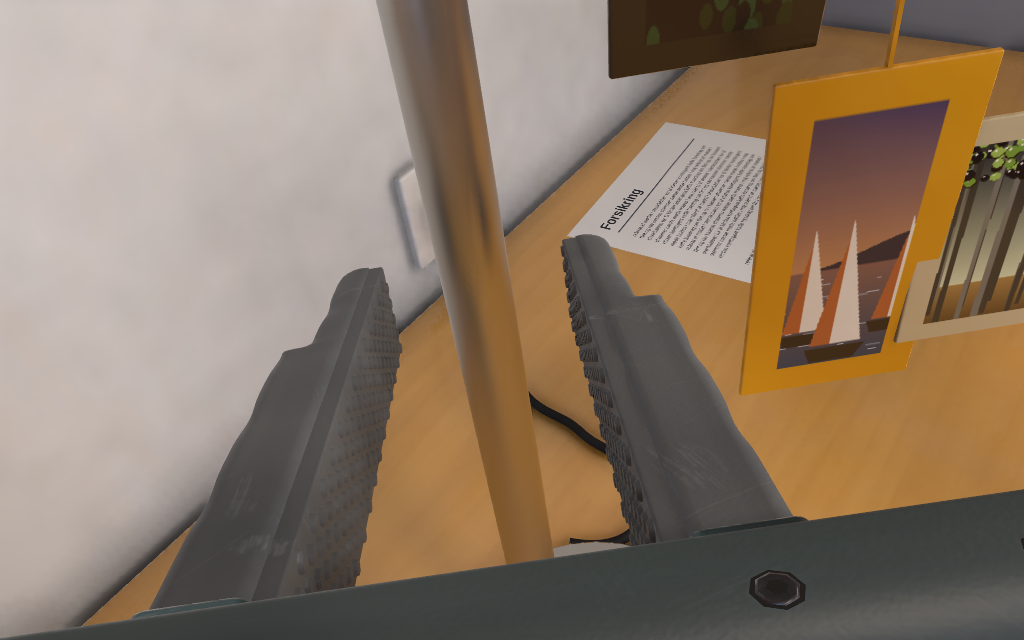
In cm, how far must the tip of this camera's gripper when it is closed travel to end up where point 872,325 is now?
12.5

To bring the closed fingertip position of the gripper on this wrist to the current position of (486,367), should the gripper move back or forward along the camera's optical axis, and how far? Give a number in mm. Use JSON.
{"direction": "forward", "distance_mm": 22}

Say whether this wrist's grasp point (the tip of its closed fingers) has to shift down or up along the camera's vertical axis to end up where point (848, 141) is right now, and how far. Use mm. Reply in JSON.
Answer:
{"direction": "up", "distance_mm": 38}

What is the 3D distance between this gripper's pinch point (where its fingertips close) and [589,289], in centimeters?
4.6

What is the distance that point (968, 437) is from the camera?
49.5 centimetres

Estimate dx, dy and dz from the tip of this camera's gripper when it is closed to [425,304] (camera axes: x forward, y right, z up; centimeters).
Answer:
(45.6, -6.3, 0.6)

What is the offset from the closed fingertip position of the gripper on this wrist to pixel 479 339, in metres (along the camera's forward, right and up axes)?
(0.015, -0.001, -0.012)

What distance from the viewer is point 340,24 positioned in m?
0.50

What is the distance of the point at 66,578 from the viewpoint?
0.47 m

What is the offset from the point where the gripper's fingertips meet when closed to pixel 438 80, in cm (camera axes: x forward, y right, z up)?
(-3.5, -0.7, 4.5)

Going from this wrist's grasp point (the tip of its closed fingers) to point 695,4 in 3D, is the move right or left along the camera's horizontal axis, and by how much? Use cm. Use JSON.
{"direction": "right", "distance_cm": 4.9}

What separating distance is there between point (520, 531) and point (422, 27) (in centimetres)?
18.2

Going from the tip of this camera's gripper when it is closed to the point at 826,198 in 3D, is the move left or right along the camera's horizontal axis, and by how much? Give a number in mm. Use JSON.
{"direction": "right", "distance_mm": 91}

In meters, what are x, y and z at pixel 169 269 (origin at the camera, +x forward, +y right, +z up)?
(0.456, -0.194, 0.029)

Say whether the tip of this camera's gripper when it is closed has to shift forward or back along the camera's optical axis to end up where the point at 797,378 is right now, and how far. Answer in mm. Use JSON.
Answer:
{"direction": "forward", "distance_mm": 52}

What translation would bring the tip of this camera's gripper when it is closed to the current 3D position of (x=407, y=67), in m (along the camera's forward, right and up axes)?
(-0.036, -0.014, 0.047)

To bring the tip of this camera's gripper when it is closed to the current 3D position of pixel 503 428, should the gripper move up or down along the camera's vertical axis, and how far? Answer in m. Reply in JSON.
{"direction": "down", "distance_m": 0.040}

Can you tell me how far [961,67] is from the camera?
0.19 meters
